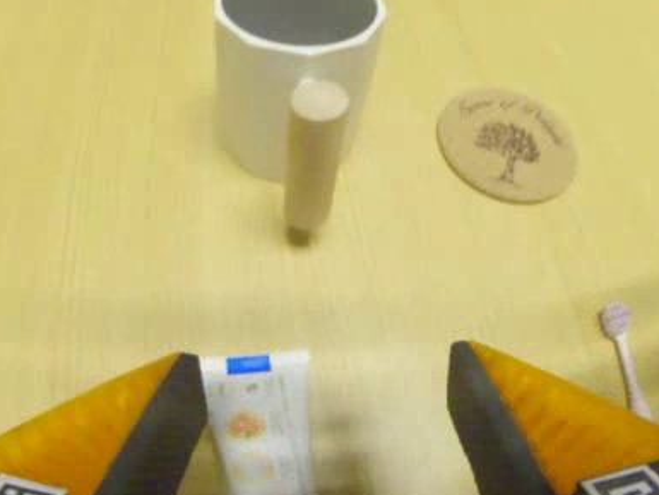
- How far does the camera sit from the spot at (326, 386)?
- Maybe 24.4cm.
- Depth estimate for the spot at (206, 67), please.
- Roughly 32.3cm from the viewpoint.
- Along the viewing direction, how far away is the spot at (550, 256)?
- Close to 28.8cm.
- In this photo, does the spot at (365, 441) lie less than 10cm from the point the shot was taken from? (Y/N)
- N
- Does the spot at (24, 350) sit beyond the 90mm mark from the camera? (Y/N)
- Y
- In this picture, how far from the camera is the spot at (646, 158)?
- I'd estimate 33.2cm.
